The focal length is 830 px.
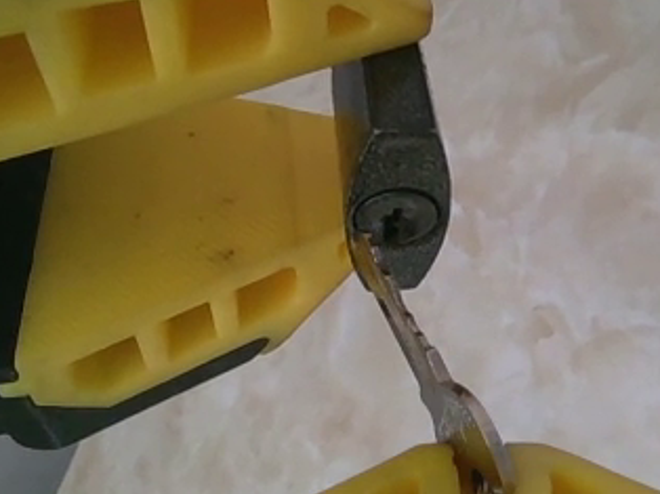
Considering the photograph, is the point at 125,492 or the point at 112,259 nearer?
the point at 112,259

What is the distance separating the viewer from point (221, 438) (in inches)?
17.52

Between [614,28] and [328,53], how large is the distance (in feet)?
0.811

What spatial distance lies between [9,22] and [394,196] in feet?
0.152

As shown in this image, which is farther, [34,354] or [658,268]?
[658,268]

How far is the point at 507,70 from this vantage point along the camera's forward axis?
13.97 inches

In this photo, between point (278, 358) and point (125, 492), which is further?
point (125, 492)

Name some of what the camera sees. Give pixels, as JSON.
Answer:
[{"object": "silver key", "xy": [421, 347]}]

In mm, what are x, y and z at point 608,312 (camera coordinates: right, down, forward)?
(92, 22, 268)

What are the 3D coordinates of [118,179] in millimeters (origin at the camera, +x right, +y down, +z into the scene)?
(-32, -11, 132)

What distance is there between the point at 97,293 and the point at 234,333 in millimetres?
22

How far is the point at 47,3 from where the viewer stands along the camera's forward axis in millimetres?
78

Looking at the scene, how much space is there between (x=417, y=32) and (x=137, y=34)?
0.033m

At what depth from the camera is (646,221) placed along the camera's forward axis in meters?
0.266

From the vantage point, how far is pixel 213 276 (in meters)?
0.122

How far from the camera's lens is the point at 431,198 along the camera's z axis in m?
0.103

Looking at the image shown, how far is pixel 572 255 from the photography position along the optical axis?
0.948ft

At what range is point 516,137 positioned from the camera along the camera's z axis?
1.102 ft
